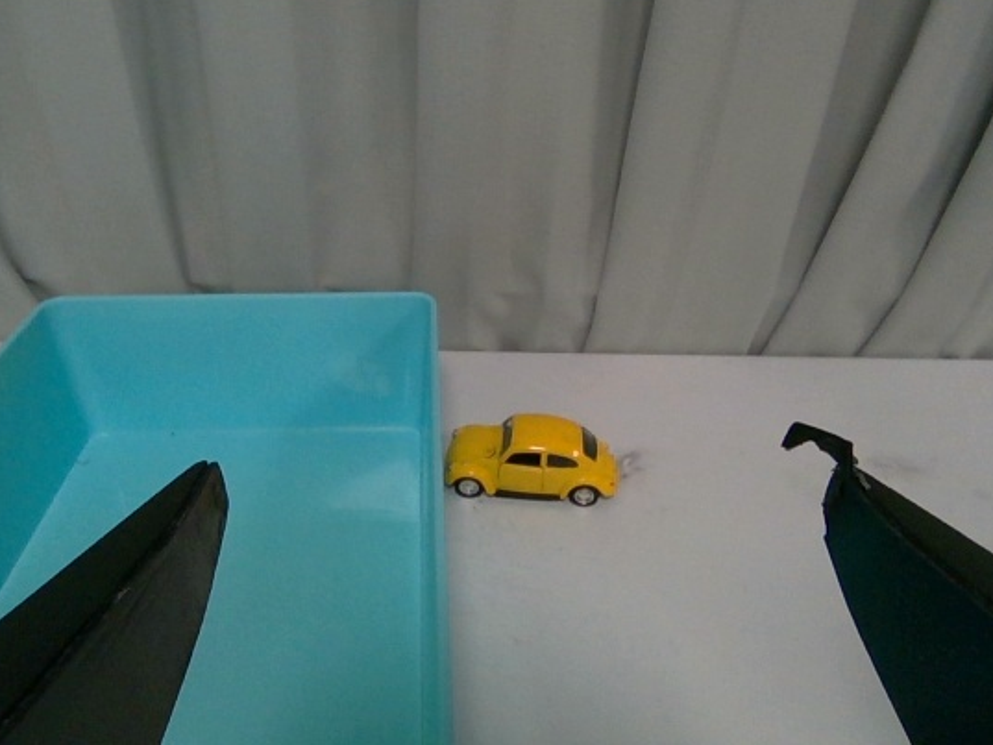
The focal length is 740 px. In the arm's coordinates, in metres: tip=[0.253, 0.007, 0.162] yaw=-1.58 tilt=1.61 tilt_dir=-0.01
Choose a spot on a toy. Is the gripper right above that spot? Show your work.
Toy: pixel (529, 457)
Going straight down, the gripper lands: below the image
Error right in the image: about 0.047 m
Error up in the image: about 0.263 m
Image right, in the arm's axes = (cos(yaw), sin(yaw)) = (cos(-1.58), sin(-1.58)) = (-0.009, -1.000)
Image up, in the arm's axes = (-sin(yaw), cos(yaw)) = (1.000, -0.009)
Move = error right * image right + error up * image up = 0.047 * (-0.009, -1.000) + 0.263 * (1.000, -0.009) = (0.263, -0.049) m
Goal = tip + move = (0.253, 0.007) + (0.263, -0.049) = (0.516, -0.042) m
Distance to move = sqrt(0.263^2 + (-0.049)^2) = 0.268 m
Lined up (within 0.02 m)? 0.268 >= 0.02, so no
